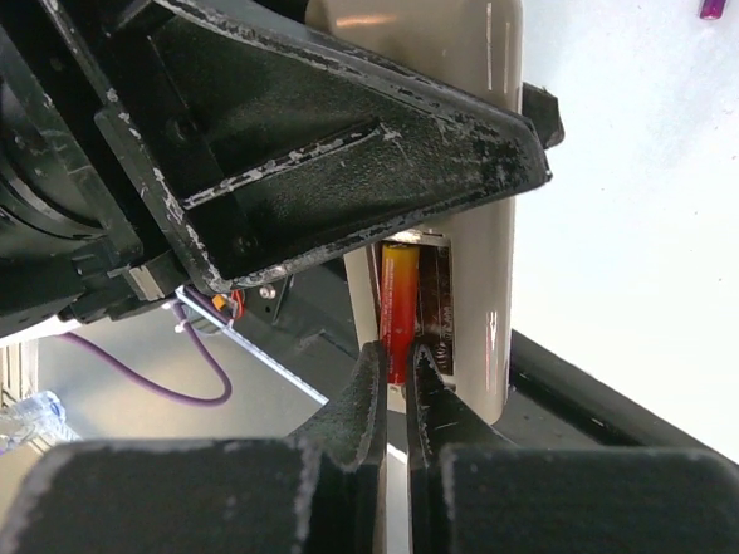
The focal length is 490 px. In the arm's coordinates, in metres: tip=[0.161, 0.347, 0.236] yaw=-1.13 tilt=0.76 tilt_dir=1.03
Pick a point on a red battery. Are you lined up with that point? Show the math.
Red battery: at (401, 259)
Spot straight below the gripper: (553, 243)
Gap right in the image ≈ 0.006 m (as if seen from straight overhead; perspective puts the point's pixel left of the landing spot)
Gap up in the image ≈ 0.031 m (as if seen from straight overhead; perspective puts the point's pixel below the landing spot)
Image right, in the arm's axes = (cos(yaw), sin(yaw)) = (cos(-1.13), sin(-1.13)) = (0.427, -0.904)
Image up, in the arm's axes = (-sin(yaw), cos(yaw)) = (0.904, 0.427)
Move = gap right · image right + gap up · image up = 0.006 · (0.427, -0.904) + 0.031 · (0.904, 0.427) = (0.031, 0.008) m
New position = tip + move = (0.161, 0.347) + (0.031, 0.008) = (0.192, 0.355) m
Distance to move = √(0.031² + 0.008²) = 0.032 m
Lined up (within 0.02 m)? 0.032 ≥ 0.02, so no
